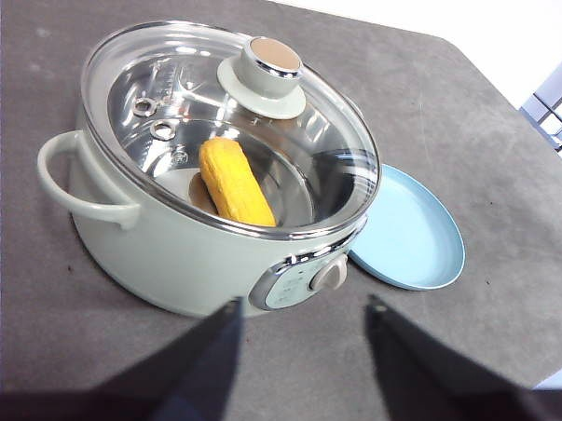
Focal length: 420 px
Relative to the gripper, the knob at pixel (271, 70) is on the left.
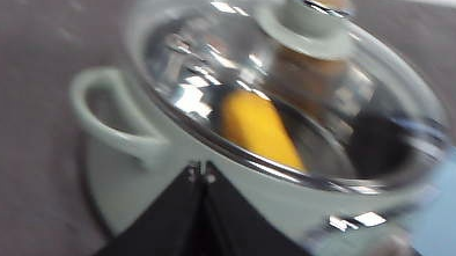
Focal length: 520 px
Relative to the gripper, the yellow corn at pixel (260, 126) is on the right.
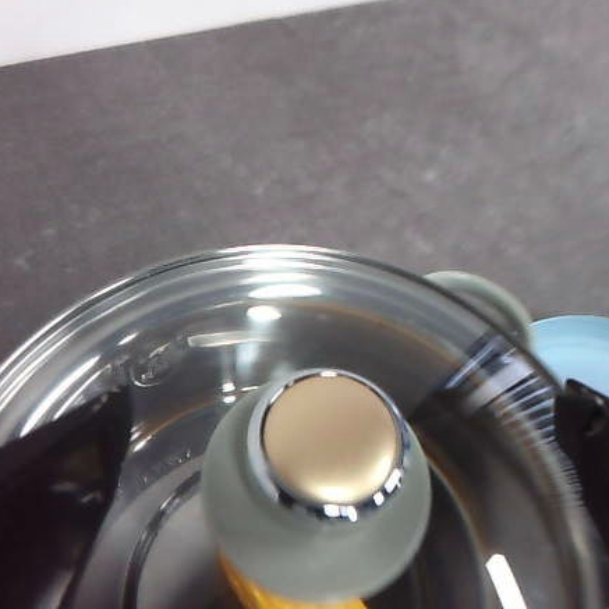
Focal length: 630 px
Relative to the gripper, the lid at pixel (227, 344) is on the left.
